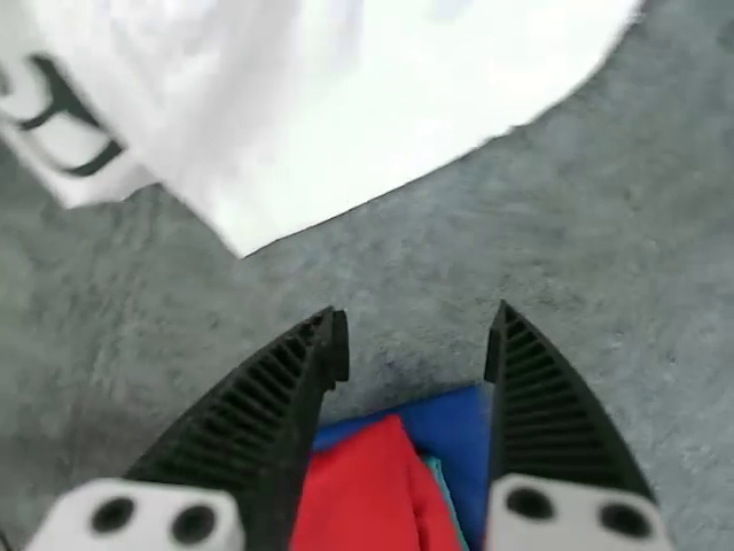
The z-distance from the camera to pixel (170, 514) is 73 mm.
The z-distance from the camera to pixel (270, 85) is 181 mm.
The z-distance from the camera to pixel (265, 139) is 189 mm.
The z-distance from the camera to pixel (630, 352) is 239 mm.
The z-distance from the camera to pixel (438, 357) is 234 mm.
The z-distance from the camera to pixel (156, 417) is 238 mm.
